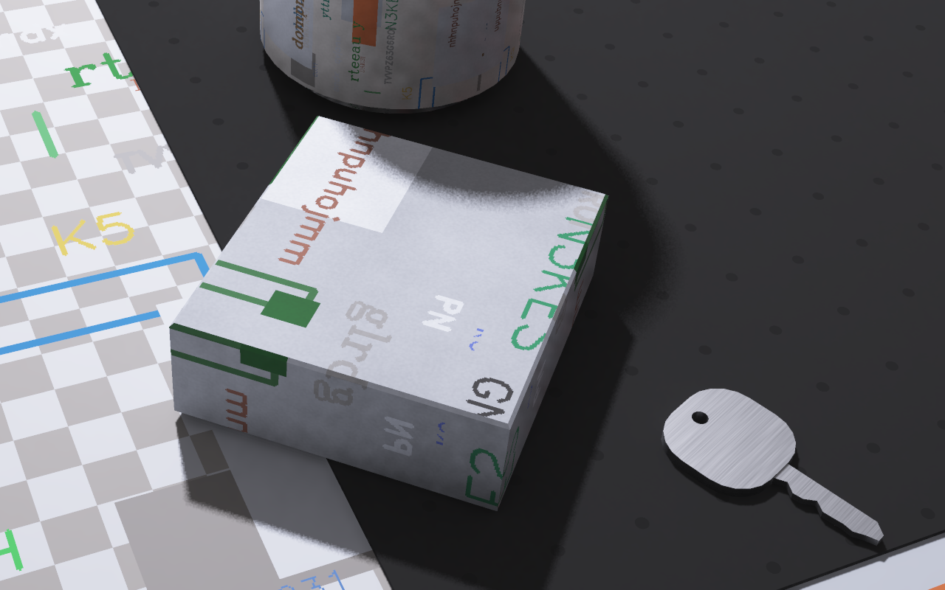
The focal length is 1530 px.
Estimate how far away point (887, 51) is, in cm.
48.7
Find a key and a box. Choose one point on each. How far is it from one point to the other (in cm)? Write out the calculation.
Key: pixel (750, 456), depth ≈ 35.0 cm
Box: pixel (391, 310), depth ≈ 33.8 cm
Gap in the image plane ≈ 8.8 cm
Depth gap = 35.0 - 33.8 = 1.2 cm
Straight-line distance = √(gap in the image plane² + depth gap²) = √(8.8² + 1.2²) = 8.9 cm
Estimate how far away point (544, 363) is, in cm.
34.3
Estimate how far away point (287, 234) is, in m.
0.35
